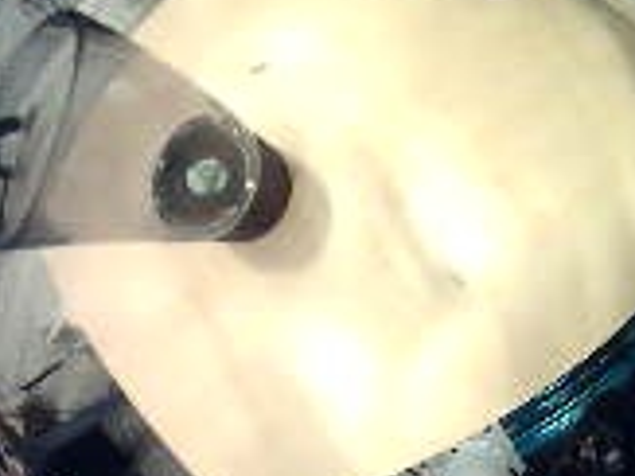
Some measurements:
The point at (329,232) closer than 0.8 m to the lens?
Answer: Yep
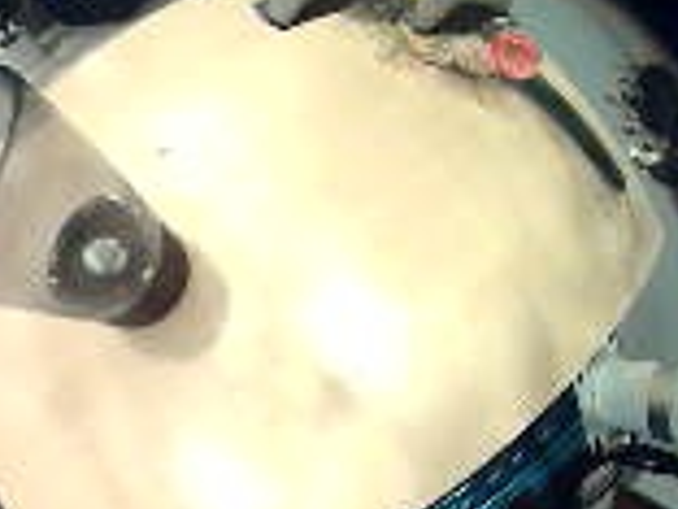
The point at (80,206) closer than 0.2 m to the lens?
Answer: Yep
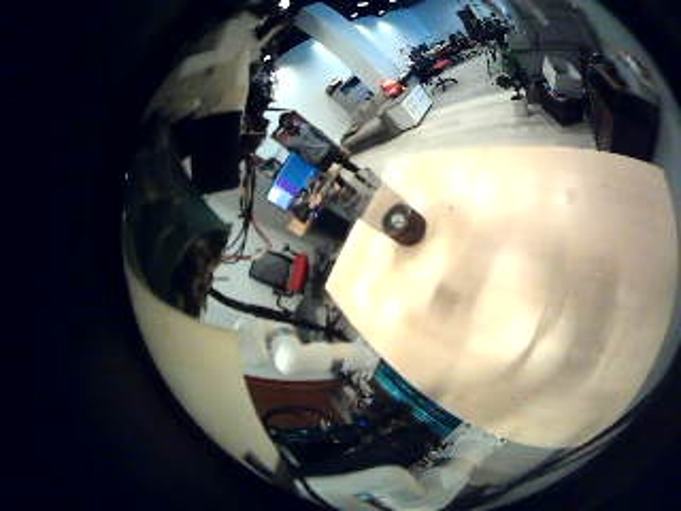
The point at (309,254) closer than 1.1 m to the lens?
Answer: Nope
